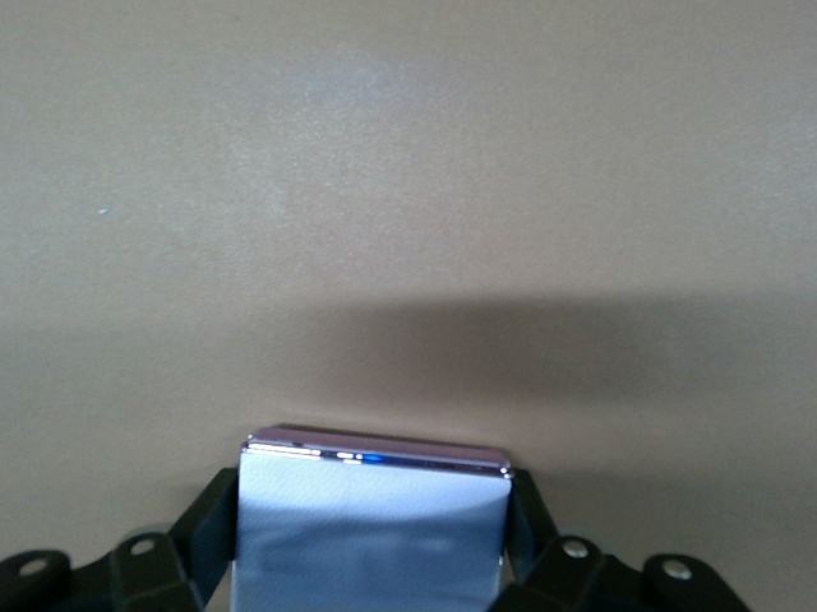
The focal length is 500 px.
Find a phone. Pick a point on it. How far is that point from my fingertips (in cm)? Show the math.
Where the fingertips would meet: pixel (379, 487), depth ≈ 16.4 cm
Phone: pixel (359, 523), depth ≈ 13.3 cm
Forward = object depth - fingertip depth = 13.3 - 16.4 = -3.1 cm
Right of the fingertips ≈ -0.3 cm
Down from the fingertips ≈ -0.2 cm
Straight-line distance = √(forward² + right² + down²) = √((-3.1)² + (-0.3)² + (-0.2)²) = 3.1 cm
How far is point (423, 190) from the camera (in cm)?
14.2
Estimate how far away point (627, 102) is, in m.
0.14
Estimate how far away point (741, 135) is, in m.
0.14
